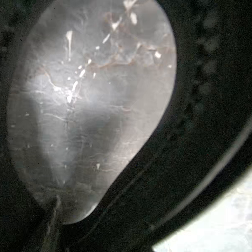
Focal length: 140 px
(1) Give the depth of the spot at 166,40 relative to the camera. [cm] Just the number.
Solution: 7.9
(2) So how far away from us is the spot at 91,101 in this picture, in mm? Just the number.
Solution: 73
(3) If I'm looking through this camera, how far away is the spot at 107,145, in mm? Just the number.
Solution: 85
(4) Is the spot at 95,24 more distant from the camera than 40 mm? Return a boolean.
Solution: True
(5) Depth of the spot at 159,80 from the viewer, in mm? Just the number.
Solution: 85
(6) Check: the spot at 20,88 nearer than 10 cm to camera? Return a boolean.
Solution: True
